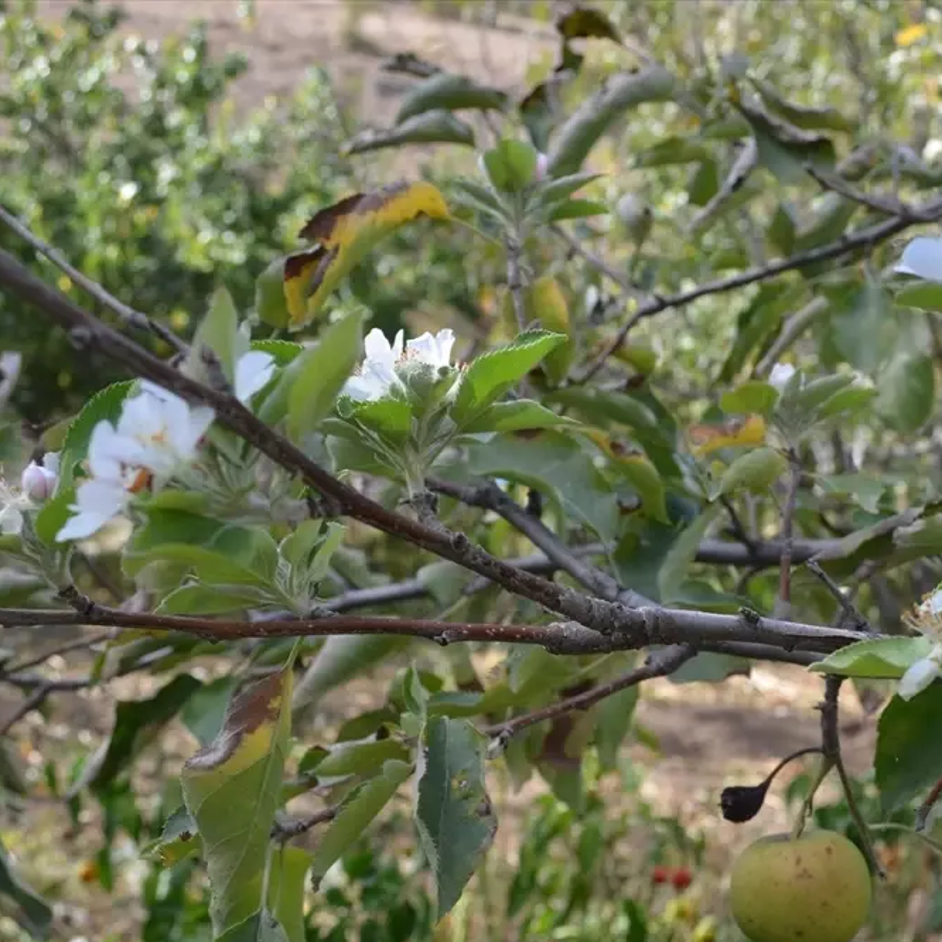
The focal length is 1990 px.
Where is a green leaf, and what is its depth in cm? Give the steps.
Position in the image: (239, 797)
Edges: (219, 932), (260, 678)
Apparent size = sqrt((260 - 219)**2 + (932 - 678)**2) = 257 px
Actual size ~ 7.2 cm
Distance = focal length * actual size / apparent size = 1990 * 7.2 / 257 = 55.8 cm
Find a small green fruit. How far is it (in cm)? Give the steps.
Position in the image: (799, 890)
Edges: (730, 896), (871, 886)
Apparent size = sqrt((871 - 730)**2 + (896 - 886)**2) = 141 px
Actual size ~ 5.0 cm
Distance = focal length * actual size / apparent size = 1990 * 5.0 / 141 = 70.6 cm
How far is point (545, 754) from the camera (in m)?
0.810
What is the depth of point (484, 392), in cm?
52.9
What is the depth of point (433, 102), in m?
0.904
